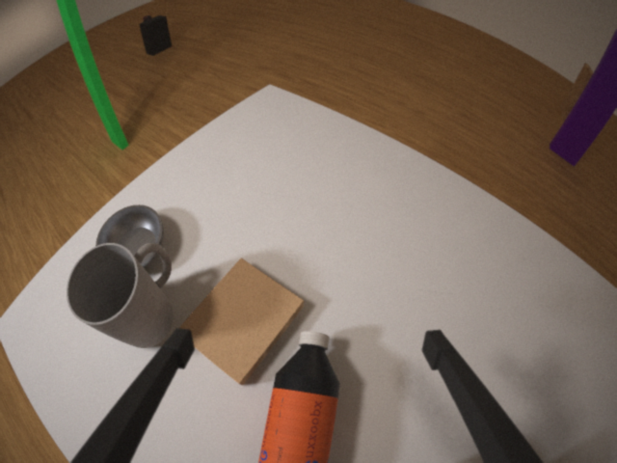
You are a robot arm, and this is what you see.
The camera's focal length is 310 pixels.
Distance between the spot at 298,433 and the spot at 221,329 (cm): 14
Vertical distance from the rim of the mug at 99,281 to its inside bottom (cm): 11
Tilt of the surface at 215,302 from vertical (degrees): 90
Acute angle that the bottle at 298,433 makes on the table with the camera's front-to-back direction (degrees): 5
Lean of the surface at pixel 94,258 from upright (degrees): 0
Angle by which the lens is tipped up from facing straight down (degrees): 33
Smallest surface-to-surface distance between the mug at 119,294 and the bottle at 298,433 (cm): 14
